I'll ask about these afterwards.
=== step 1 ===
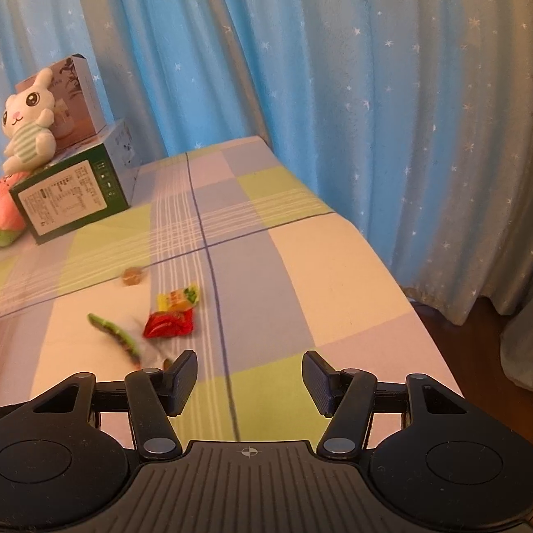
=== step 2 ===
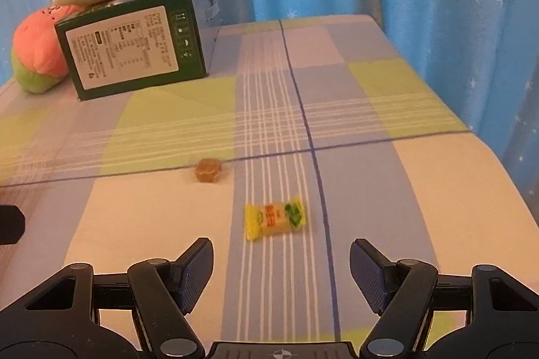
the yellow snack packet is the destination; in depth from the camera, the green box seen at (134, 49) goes closer
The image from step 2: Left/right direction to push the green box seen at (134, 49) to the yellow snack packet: right.
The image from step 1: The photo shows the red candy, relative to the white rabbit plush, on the right.
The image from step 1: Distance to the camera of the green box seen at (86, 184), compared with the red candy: farther.
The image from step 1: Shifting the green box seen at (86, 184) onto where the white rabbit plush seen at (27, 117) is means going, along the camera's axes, 112 mm left, 122 mm up and 74 mm back.
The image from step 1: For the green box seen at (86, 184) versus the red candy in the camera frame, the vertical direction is up.
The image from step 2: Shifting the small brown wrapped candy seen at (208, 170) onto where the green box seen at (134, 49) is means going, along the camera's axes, 132 mm left, 158 mm up and 118 mm forward.
